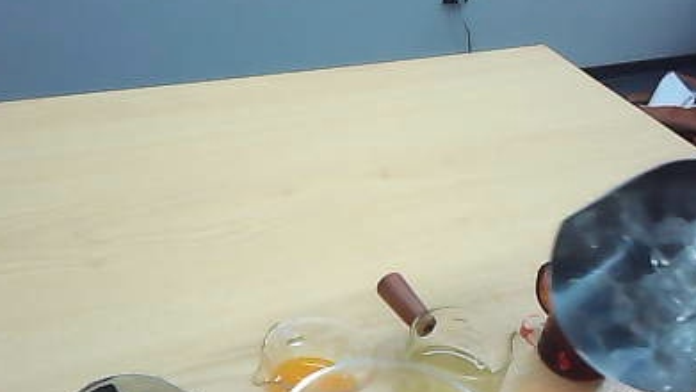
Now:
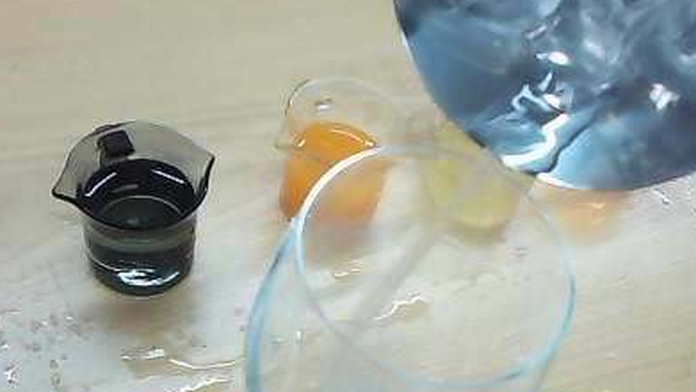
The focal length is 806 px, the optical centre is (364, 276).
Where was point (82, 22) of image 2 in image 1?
[73, 293]
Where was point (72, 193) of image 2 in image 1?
out of view
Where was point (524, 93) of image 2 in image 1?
moved
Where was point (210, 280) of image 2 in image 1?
out of view
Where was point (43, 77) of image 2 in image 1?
[36, 345]
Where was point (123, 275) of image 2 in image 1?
out of view
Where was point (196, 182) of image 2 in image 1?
out of view
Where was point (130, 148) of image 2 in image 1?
out of view
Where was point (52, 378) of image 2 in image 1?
out of view
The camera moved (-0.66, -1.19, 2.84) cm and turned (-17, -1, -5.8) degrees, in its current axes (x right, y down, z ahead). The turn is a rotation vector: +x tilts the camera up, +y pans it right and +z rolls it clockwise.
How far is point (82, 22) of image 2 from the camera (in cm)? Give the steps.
Same point in image 1: (73, 293)
Lens distortion: small
Corrected for the turn = (73, 293) rotated by (17, 1, 5.8) degrees = (89, 18)
Parallax in x = 89 - 82 = 7 px, too small to triangulate
Depth by eye: about 47.0 cm
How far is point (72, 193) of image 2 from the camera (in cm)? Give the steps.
Same point in image 1: out of view, so can't triangulate
Depth by eye: about 34.0 cm
